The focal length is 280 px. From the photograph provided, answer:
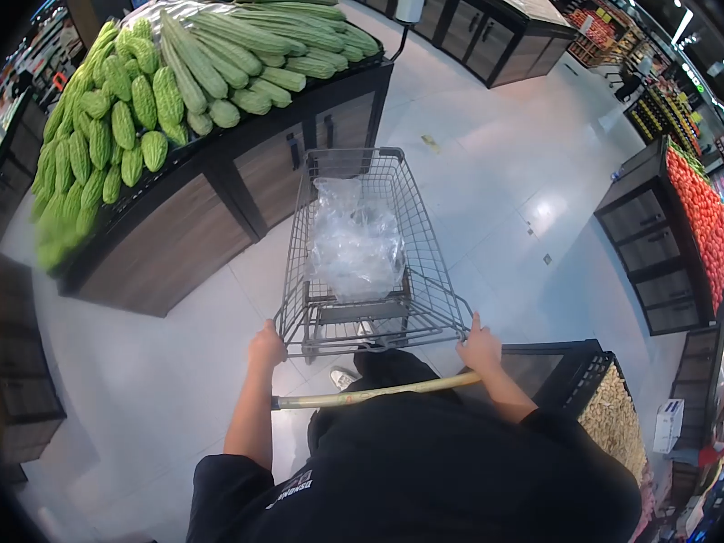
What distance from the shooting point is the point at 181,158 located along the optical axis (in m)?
0.664

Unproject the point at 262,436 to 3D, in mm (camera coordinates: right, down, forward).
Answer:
(-178, 288, 401)

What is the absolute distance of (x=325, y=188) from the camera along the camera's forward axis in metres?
1.025

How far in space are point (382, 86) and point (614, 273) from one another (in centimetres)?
218.1

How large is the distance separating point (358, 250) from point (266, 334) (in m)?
0.487

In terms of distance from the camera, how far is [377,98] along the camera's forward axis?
0.994 meters

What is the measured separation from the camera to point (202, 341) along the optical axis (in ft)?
4.566

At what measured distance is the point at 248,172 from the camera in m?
0.931

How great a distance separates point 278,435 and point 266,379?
1034 millimetres

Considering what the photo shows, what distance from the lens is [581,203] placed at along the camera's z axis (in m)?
1.672

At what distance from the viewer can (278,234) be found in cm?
143.4

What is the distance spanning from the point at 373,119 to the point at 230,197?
0.700 metres

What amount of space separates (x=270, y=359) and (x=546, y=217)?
1.921 meters

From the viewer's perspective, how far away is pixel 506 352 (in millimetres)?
1078

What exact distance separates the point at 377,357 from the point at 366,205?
1.877ft

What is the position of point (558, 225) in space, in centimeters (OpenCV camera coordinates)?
(139.5, -33.0, 160.1)

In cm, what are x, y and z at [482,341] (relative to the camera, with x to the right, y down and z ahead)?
(25.9, 15.2, 54.9)

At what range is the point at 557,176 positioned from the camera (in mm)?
1738
